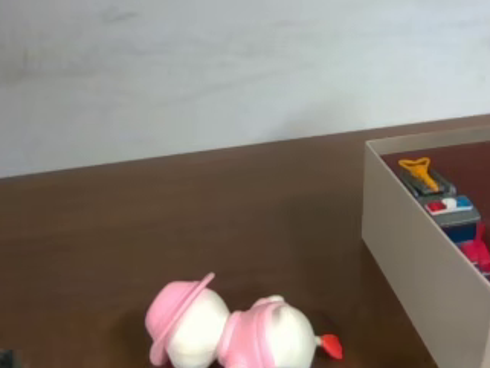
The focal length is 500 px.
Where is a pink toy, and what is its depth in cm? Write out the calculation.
Pixel: (260, 339)
Endpoints: (148, 309), (312, 357)
Apparent span = √((312 − 148)² + (357 − 309)²) = 171 px
Physical span ≈ 10.4 cm
Distance = focal length × physical span / apparent span = 500 × 10.4 / 171 = 30.4 cm
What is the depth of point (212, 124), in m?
0.621
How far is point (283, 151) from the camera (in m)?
0.617
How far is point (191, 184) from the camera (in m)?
0.554
